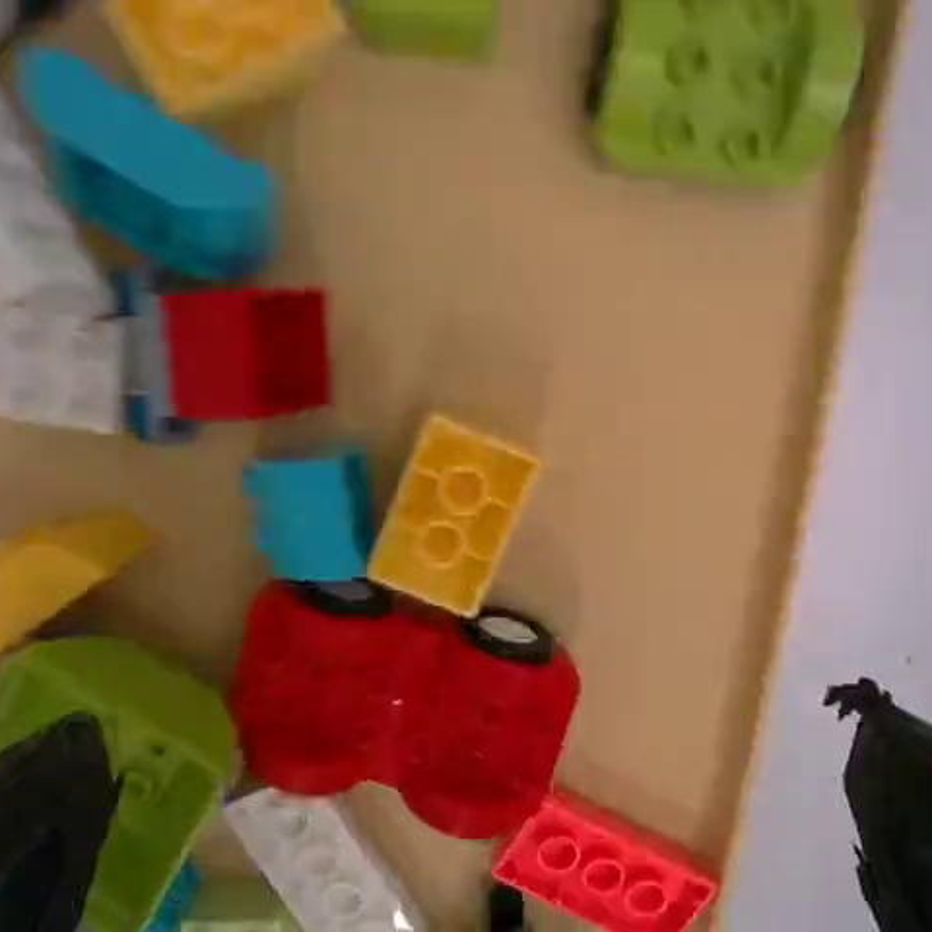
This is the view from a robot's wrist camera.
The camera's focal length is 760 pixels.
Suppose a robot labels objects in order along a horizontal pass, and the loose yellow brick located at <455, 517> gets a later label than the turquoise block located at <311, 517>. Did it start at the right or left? left
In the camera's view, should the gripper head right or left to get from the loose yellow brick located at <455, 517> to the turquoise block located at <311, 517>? left
